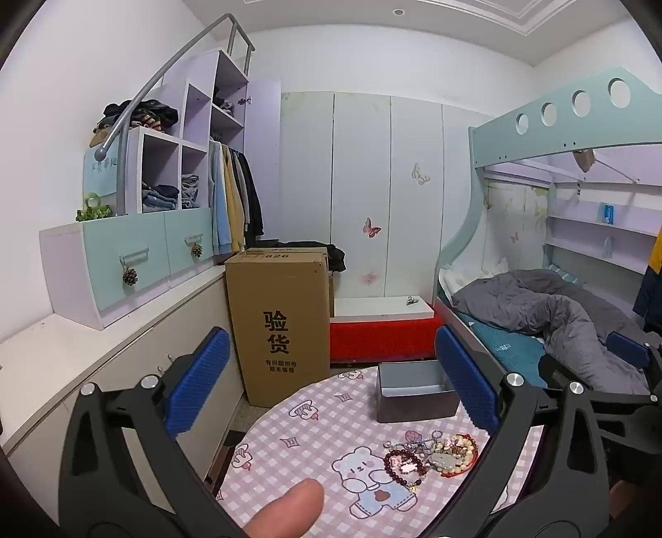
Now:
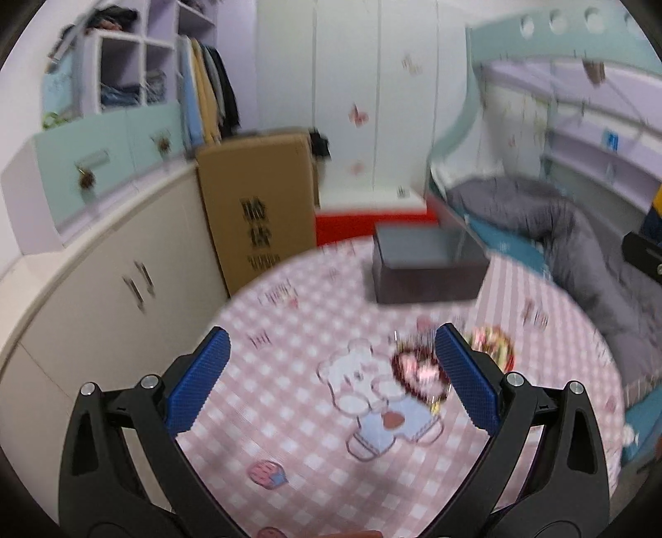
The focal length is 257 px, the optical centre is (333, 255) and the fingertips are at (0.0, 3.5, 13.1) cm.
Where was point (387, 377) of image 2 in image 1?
[380, 470]
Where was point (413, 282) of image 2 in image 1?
[405, 405]
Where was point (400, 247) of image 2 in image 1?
[397, 379]
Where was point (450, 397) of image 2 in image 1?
[424, 481]
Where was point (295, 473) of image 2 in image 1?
[314, 524]
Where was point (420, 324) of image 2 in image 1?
[407, 436]
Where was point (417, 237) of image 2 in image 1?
[411, 369]
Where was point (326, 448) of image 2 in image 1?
[335, 511]
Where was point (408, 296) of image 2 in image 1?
[401, 415]
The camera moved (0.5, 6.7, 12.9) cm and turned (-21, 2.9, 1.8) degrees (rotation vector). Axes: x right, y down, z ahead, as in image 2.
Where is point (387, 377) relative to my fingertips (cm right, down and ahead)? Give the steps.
Same point in image 1: (380, 470)
Lens distortion: too large to triangulate
Depth ~ 23.3 cm
Right of the camera ~ 5.5 cm
Down from the camera ~ 12.2 cm
From the fingertips = (right, down, depth) - fingertips = (5.5, 12.2, 23.3) - (0.0, 3.5, 13.1) = (5.5, 8.7, 10.2) cm
Would closing now pinch that exact spot? no
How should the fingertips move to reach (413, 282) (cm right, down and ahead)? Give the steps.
Same point in image 1: (405, 405)
Lens distortion: too large to triangulate
Depth ~ 29.2 cm
Right of the camera ~ 9.5 cm
Down from the camera ~ 3.2 cm
From the fingertips = (right, down, depth) - fingertips = (9.5, 3.2, 29.2) - (0.0, 3.5, 13.1) = (9.5, -0.3, 16.1) cm
Would closing now pinch that exact spot? no
